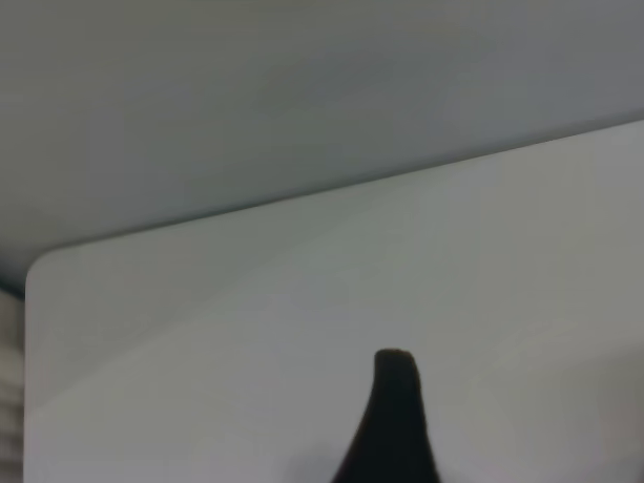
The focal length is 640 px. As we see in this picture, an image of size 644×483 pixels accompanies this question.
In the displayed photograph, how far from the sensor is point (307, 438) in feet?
1.79

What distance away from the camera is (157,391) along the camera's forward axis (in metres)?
0.58

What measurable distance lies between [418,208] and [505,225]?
3.20 inches

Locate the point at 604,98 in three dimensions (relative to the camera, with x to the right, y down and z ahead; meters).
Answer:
(0.258, -0.131, 0.590)

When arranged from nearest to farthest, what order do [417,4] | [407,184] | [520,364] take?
1. [417,4]
2. [520,364]
3. [407,184]

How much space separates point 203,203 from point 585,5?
0.37 m

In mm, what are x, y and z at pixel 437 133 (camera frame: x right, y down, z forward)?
(106, -99, 592)

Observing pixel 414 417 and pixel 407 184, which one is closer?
pixel 414 417

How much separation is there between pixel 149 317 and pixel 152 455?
0.12 m

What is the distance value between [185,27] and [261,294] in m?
0.26

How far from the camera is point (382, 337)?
1.864 ft

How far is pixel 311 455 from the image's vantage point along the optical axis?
0.54 metres

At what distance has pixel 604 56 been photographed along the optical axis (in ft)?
1.75

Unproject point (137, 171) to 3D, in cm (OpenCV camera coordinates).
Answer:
(-15.7, -6.0, 55.3)

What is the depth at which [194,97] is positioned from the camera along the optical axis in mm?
479

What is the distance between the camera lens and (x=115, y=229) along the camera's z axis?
637 mm

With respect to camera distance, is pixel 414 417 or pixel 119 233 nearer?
pixel 414 417

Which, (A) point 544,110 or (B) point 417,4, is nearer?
(B) point 417,4

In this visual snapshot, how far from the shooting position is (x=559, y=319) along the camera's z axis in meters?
0.55

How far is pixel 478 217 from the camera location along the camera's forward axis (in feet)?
1.97

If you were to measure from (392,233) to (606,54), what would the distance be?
0.23 meters

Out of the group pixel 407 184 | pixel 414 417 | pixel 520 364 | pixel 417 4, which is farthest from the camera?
pixel 407 184

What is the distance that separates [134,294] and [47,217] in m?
0.10
